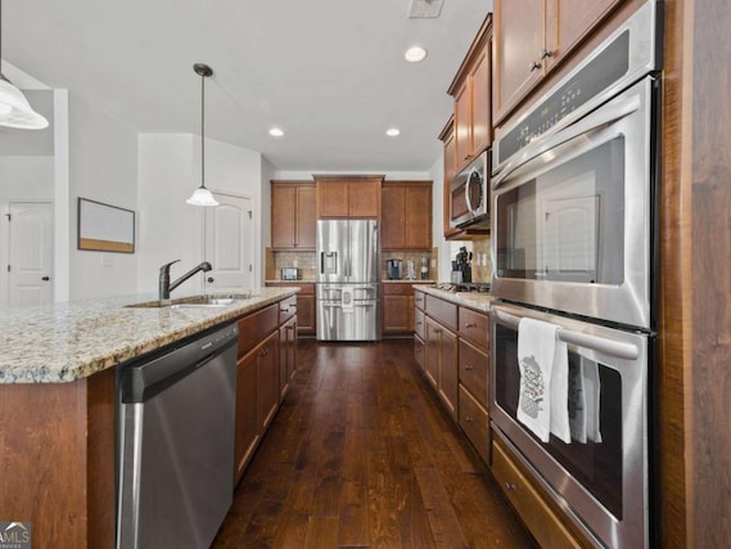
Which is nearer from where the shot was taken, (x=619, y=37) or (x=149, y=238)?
(x=619, y=37)

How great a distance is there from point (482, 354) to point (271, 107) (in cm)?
306

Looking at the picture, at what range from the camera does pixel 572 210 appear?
920 millimetres

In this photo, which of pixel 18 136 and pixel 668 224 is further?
pixel 18 136

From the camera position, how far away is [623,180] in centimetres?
74

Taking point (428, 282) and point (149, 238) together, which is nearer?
point (149, 238)

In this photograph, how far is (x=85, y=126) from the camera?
3.22 m

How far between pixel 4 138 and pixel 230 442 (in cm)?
508

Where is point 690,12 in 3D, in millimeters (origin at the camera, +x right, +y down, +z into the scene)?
(626, -506, 646)

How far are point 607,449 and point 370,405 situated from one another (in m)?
1.81

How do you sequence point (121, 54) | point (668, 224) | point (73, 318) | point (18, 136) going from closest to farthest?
1. point (668, 224)
2. point (73, 318)
3. point (121, 54)
4. point (18, 136)

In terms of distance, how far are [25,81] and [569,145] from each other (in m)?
4.29

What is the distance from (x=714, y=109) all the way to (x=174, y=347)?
135 cm

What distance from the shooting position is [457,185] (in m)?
2.41

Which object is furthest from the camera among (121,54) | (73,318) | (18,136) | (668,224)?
(18,136)

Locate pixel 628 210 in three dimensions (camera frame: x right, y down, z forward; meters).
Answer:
(0.57, -0.14, 0.72)

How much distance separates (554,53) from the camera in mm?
1032

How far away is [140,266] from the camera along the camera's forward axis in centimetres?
406

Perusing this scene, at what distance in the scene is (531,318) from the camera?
107 centimetres

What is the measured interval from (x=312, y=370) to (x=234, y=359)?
2113 mm

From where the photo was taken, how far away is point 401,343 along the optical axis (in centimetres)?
463

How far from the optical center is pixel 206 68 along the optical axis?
8.67 ft

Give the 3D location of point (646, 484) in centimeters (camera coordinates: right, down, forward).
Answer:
(59, 44, 70)
